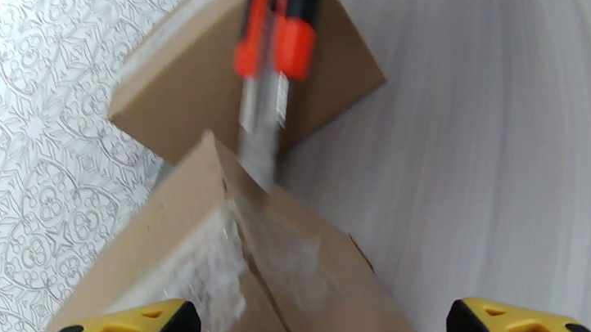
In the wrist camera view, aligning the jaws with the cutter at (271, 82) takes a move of 2cm to the left and 5cm up.
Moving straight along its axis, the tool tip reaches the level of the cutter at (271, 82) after 6cm.
